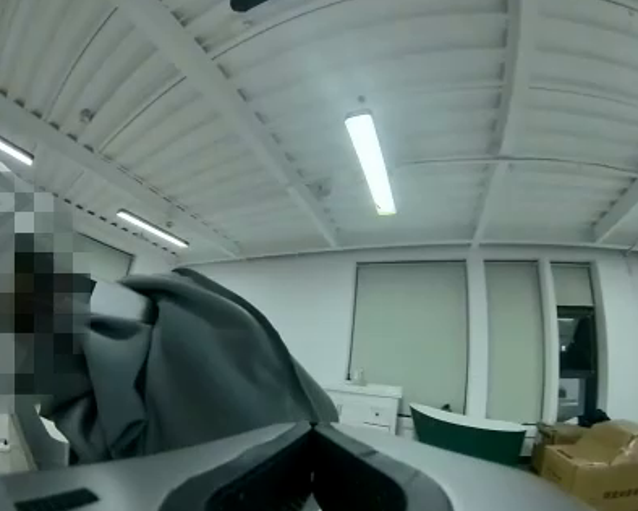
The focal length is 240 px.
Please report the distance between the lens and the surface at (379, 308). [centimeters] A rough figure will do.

about 326 cm

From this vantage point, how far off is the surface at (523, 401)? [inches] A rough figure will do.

about 81 in

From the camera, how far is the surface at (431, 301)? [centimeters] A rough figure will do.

about 304 cm

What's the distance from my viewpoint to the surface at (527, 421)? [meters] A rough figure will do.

about 1.94 m

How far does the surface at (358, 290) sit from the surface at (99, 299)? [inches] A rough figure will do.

about 136 in

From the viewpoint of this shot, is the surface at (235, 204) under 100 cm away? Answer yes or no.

no

